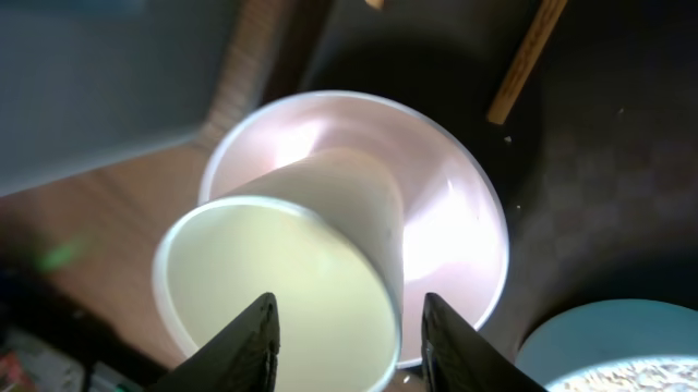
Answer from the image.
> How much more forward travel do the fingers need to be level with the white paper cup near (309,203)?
1.2cm
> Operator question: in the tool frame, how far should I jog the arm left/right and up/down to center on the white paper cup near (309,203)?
left by 1.0cm, then up by 3.0cm
